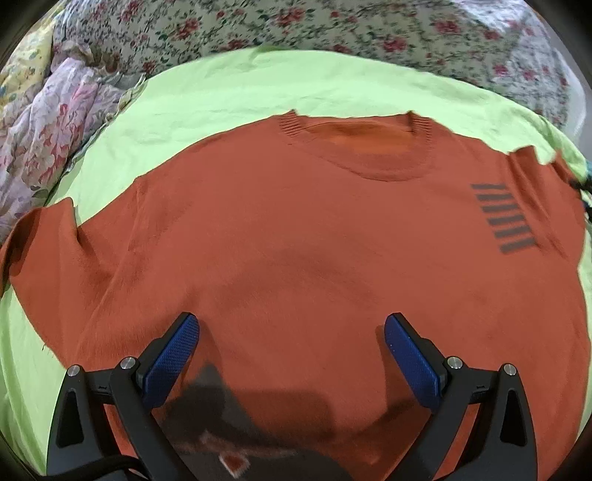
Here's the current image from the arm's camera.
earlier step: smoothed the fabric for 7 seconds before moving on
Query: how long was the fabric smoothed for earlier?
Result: 7 seconds
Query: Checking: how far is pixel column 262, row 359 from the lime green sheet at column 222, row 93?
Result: It's about 31.4 cm.
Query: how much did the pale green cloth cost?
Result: can't tell from the photo
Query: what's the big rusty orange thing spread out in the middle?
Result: it's a long-sleeved top, like a sweatshirt.
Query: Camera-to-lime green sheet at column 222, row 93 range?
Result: I'd estimate 24.8 cm.
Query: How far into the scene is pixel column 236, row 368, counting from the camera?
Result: Approximately 11.0 cm.
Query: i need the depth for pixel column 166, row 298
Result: Around 12.6 cm.
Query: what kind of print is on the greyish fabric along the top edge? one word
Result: floral
